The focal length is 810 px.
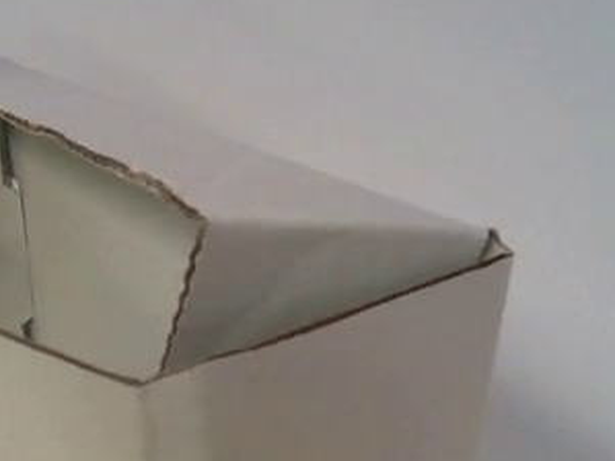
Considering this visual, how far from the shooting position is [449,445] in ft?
0.311

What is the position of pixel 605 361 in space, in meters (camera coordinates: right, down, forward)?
(0.113, 0.050, 0.319)

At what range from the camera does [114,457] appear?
0.224ft

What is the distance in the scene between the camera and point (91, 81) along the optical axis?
17.42 inches

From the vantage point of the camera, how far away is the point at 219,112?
425mm

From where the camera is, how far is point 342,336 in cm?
7.5

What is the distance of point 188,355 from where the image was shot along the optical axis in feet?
0.214

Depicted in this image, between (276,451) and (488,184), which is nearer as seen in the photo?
(276,451)

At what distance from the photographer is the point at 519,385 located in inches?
12.13

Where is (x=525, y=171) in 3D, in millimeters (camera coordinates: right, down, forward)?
(101, -26, 398)

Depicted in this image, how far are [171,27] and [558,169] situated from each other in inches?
9.17

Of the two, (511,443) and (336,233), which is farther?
(511,443)

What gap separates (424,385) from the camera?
88 millimetres

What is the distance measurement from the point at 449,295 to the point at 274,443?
26mm

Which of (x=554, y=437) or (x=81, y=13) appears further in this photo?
(x=81, y=13)

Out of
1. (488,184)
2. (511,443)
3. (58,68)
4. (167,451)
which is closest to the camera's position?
(167,451)

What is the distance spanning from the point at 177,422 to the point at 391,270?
0.027 meters

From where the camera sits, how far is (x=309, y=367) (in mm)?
73

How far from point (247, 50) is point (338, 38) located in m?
0.053

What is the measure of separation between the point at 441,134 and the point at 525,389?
0.153 m

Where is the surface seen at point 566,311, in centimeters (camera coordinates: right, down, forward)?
(10.3, 3.3, 33.6)

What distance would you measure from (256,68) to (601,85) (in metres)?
0.181

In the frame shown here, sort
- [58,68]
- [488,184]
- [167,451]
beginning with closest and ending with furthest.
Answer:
[167,451]
[488,184]
[58,68]
